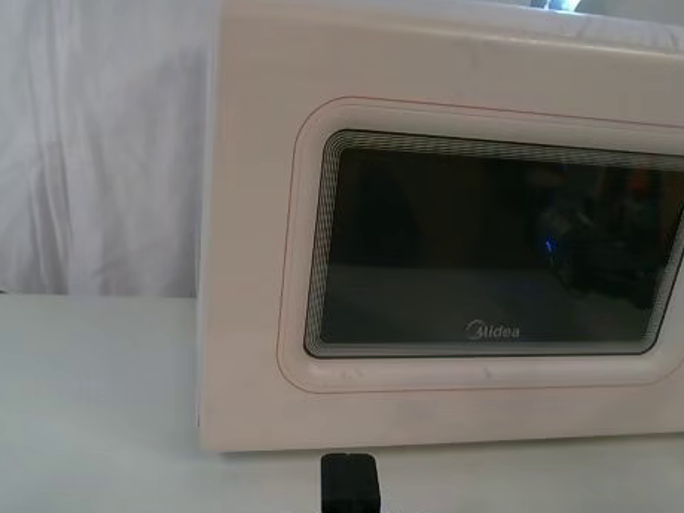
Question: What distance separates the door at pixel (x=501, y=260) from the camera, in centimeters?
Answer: 33.6 centimeters

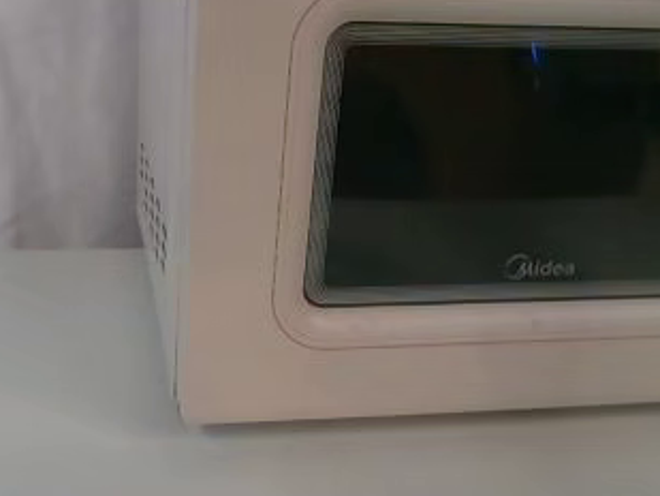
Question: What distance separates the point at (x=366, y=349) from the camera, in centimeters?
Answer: 39.4 centimeters

